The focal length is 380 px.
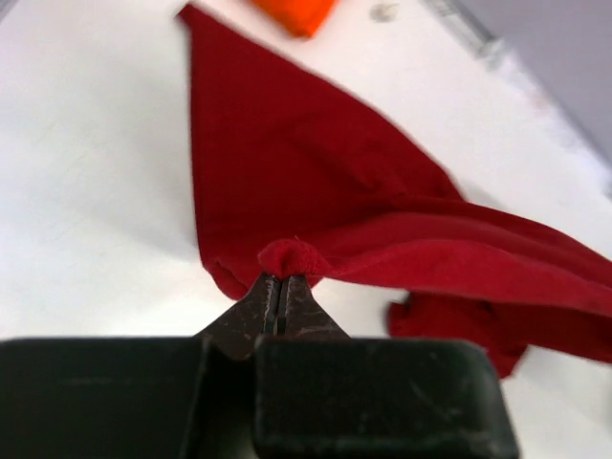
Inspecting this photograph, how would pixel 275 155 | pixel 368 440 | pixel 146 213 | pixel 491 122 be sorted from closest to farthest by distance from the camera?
pixel 368 440 < pixel 146 213 < pixel 275 155 < pixel 491 122

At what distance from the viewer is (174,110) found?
1.149 ft

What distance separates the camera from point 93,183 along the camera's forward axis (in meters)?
0.327

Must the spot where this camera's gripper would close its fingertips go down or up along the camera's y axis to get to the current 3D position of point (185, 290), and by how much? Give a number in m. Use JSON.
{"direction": "down", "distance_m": 0.038}

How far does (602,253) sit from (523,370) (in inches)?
9.55

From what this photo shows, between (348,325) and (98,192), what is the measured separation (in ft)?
0.944

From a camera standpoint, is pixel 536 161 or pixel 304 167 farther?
pixel 536 161

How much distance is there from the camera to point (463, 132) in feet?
1.582

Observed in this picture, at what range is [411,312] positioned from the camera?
444 mm

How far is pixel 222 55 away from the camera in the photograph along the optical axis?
361mm

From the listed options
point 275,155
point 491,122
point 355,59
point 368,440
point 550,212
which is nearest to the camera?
point 368,440

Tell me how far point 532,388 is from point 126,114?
0.624m

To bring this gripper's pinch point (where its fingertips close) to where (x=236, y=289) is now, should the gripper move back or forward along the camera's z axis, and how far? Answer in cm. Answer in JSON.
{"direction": "forward", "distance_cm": 21.7}

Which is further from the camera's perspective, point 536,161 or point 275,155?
point 536,161

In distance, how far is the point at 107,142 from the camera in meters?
0.330

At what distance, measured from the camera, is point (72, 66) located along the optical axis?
1.046ft

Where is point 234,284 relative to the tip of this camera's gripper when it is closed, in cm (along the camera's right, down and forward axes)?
(-5.7, 3.3, 21.6)

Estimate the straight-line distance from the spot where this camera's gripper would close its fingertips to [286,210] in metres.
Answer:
0.231

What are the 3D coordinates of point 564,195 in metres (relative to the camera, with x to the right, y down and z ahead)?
(0.400, -0.056, 0.558)

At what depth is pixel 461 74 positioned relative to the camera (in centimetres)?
48.1

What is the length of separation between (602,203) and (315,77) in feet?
1.720

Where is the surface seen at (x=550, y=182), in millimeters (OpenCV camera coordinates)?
(370, -75, 546)

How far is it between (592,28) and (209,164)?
0.468 metres

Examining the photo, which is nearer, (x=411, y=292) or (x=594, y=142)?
(x=411, y=292)

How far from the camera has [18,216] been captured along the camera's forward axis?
0.307 m

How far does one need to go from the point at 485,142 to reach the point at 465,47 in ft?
0.427

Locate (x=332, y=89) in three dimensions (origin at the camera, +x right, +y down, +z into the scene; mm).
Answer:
(35, -152, 396)
